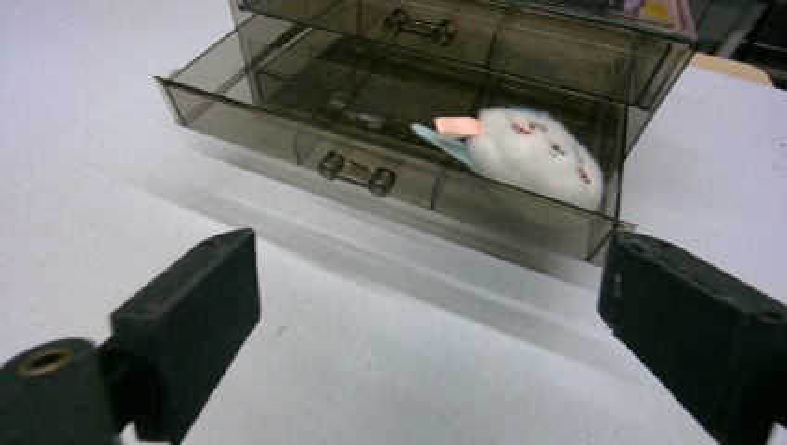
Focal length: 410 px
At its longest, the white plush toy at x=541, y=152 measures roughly 8 centimeters.
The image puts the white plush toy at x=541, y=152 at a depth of 16 centimeters.
